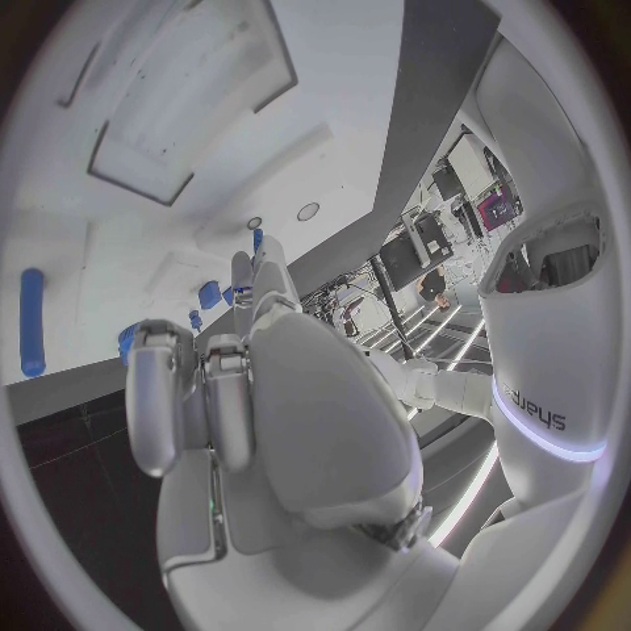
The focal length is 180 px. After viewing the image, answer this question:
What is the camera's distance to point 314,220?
178mm

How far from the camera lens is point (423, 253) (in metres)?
1.124

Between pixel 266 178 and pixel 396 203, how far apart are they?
9.83 inches

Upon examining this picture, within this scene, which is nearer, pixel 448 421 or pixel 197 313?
pixel 197 313

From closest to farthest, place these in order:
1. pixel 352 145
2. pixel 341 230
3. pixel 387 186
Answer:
pixel 352 145, pixel 387 186, pixel 341 230

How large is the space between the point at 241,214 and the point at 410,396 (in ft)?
1.659

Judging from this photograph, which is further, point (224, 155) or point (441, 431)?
point (441, 431)

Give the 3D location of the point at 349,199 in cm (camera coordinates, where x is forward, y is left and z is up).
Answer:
(17.5, -4.3, 10.1)

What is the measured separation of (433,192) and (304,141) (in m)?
3.050

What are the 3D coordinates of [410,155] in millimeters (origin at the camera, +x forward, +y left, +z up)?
(147, -112, 142)

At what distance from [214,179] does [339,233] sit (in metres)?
0.218

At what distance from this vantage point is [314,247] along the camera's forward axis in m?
0.269

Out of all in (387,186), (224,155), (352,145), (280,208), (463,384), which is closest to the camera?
(224,155)

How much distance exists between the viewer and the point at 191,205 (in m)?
0.082

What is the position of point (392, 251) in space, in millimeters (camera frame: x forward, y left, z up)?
(1299, -664, 409)

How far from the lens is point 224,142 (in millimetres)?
61

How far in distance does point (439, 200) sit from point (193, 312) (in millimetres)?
3180

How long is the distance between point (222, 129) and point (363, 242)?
1.218 feet

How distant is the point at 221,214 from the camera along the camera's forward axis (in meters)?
0.103

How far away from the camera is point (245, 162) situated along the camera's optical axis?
7.7cm

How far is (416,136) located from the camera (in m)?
0.119

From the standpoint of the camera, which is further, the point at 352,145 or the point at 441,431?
the point at 441,431

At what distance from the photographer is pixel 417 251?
1.146 meters
